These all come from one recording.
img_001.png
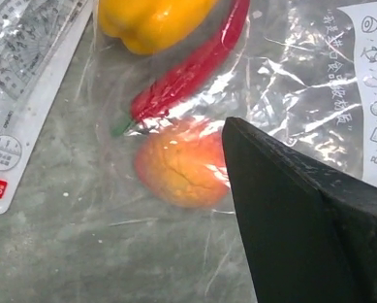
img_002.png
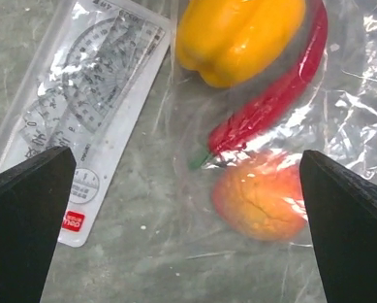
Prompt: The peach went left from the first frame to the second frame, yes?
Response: No.

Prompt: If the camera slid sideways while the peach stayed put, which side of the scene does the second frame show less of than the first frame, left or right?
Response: Right.

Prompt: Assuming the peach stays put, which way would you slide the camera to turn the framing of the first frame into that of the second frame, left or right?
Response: Left.

